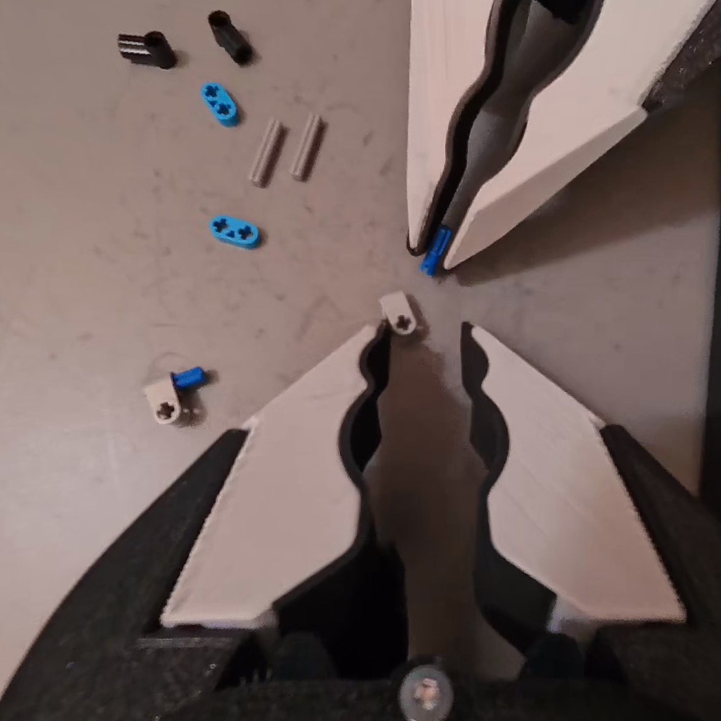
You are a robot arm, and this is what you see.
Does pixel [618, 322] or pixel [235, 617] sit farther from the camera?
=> pixel [618, 322]
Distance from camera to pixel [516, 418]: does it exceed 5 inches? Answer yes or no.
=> No.
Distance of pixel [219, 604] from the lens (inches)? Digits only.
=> 2.6
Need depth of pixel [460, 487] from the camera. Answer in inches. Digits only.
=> 5.7
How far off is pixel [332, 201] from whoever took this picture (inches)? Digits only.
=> 6.7
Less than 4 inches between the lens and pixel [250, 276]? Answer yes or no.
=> No.
